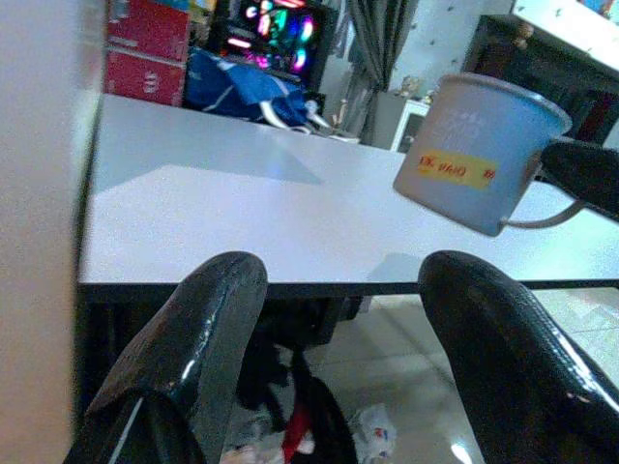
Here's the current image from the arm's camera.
1. What distance separates pixel [175, 307] from the camera?
(A) 25.8 centimetres
(B) 13.4 centimetres
(C) 6.9 centimetres
C
2. What's the z-distance of pixel [251, 304] from the camera?
(A) 9.3 centimetres
(B) 17.9 centimetres
A
3. Which is the more distant of pixel [303, 375] and pixel [103, 214]?
(A) pixel [103, 214]
(B) pixel [303, 375]
B
4. what depth is pixel [243, 132] at
(A) 140.6 centimetres
(B) 39.0 centimetres
(C) 74.0 centimetres
C
5. Quick check: how far is pixel [132, 52] from pixel [251, 304]?
(A) 43.4 centimetres
(B) 80.3 centimetres
B
